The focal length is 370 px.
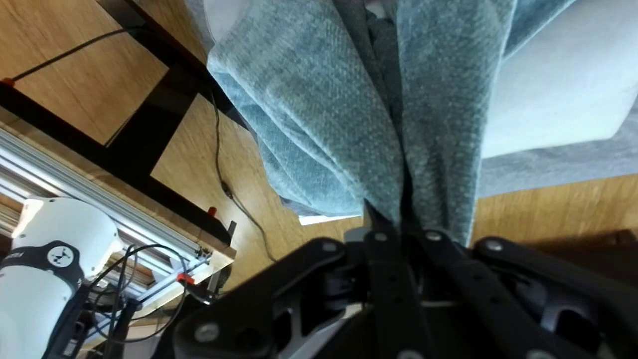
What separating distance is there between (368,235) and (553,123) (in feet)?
2.32

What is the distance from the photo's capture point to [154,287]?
881 mm

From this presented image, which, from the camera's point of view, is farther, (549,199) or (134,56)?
(549,199)

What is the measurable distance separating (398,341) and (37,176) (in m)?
0.79

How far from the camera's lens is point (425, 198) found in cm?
15.4

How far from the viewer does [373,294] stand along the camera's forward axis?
9.1 centimetres

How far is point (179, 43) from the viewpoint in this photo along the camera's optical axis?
1136mm

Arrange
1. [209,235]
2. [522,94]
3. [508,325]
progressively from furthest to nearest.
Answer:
[209,235] → [522,94] → [508,325]

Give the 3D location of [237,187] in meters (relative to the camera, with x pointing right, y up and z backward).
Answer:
(-0.387, -0.027, -1.687)

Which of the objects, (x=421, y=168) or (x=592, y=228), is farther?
(x=592, y=228)

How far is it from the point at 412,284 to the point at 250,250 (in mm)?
1974

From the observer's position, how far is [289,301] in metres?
0.10

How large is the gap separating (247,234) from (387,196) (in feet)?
5.96

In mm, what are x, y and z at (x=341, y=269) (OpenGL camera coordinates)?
(7, -29, -118)

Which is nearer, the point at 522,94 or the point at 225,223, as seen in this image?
the point at 522,94

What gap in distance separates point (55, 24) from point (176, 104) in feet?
2.07

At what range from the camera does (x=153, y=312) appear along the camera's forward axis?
1010mm

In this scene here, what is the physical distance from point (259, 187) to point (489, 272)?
1.61 metres

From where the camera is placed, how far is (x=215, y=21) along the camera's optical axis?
560 mm

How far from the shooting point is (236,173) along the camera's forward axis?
1625 mm

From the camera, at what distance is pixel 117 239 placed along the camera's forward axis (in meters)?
0.75

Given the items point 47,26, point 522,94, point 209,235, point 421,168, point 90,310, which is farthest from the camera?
point 47,26

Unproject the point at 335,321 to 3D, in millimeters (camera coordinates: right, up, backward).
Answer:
(5, -46, -121)
